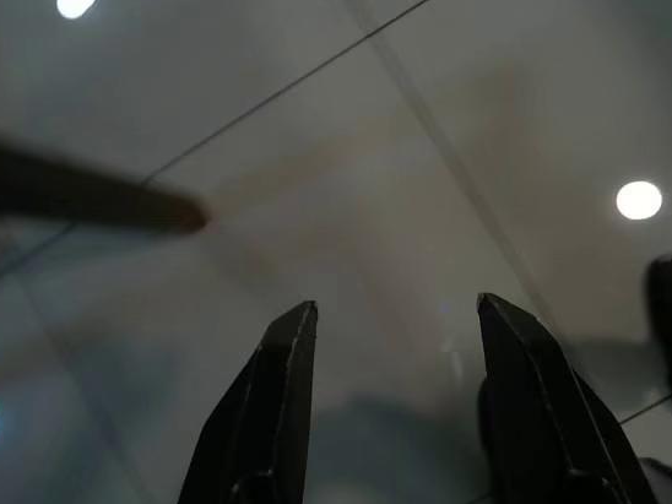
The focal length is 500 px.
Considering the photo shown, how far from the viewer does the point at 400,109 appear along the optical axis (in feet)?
2.167

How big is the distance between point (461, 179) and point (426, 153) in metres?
0.058

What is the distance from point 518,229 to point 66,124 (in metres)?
0.740

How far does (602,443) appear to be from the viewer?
0.230 ft

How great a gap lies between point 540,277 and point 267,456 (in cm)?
61.9

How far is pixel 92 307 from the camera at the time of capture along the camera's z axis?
0.838m

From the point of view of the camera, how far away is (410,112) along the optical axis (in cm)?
65.8

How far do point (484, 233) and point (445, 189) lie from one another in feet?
0.254

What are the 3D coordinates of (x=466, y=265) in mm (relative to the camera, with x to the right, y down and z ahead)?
(172, 17, 651)

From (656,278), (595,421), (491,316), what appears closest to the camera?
(595,421)

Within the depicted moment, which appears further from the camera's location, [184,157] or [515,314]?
[184,157]

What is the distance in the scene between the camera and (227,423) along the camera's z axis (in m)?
0.078

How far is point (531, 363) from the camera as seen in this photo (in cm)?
8.3

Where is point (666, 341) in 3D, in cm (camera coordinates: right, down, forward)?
(39.7, 10.8, 57.8)

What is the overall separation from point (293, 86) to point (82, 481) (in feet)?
2.368

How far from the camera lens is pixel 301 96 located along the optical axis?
2.279ft

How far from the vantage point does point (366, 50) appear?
672mm

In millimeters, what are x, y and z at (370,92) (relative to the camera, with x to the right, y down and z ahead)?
(47, -214, 669)

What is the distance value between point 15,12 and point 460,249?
2.777 feet

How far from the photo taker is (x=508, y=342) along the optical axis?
0.310 feet

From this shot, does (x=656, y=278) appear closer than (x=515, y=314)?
No

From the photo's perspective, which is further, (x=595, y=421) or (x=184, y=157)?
(x=184, y=157)

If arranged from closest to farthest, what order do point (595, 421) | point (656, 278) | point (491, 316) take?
point (595, 421)
point (491, 316)
point (656, 278)
